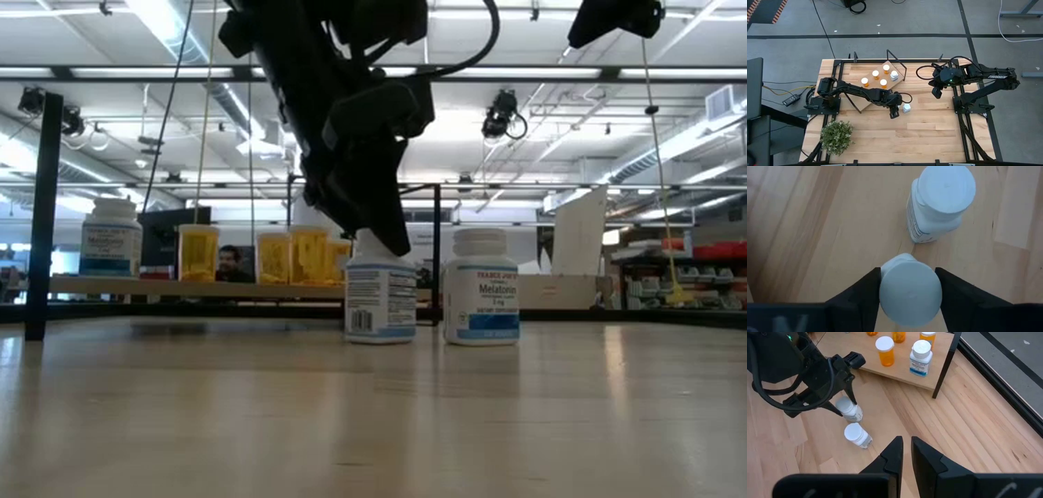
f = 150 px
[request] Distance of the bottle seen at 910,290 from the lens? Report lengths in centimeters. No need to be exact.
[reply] 9 centimeters
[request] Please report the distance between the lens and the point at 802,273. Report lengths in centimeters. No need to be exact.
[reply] 17 centimeters
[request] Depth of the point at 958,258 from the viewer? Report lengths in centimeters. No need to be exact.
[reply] 18 centimeters
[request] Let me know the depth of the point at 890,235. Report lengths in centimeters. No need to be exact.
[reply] 18 centimeters
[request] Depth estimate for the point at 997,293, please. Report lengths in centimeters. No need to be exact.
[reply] 17 centimeters
